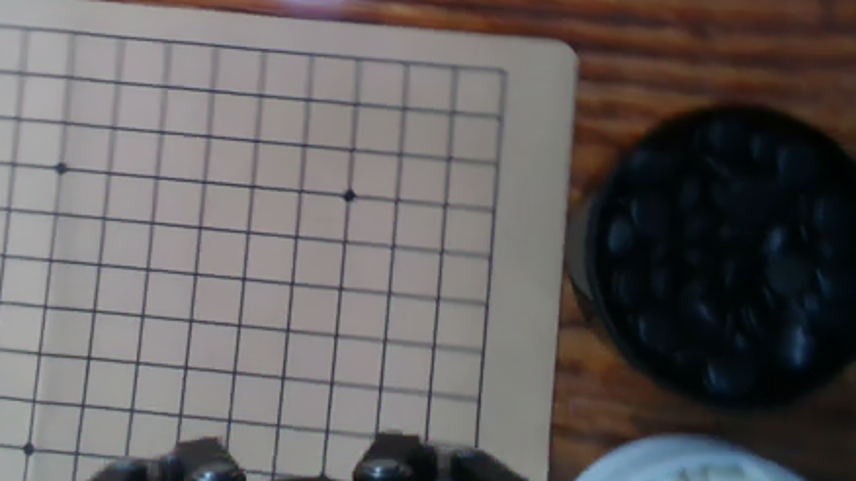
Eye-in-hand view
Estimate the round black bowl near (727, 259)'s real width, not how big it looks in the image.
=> 5.2 inches
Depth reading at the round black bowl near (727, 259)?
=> 15.2 inches
